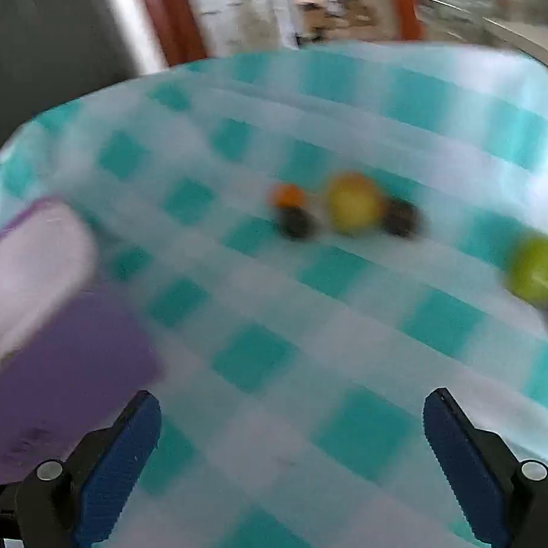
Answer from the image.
Operator: i wonder if the yellow fruit at [355, 201] is wider than 6.9cm
Return a boolean.
Robot: false
Operator: How far back from the lens is the yellow fruit at [355, 201]?
Robot: ~33.5cm
Operator: How much distance lies between the yellow fruit at [355, 201] and the green apple at [541, 260], point to point?
Robot: ~17.6cm
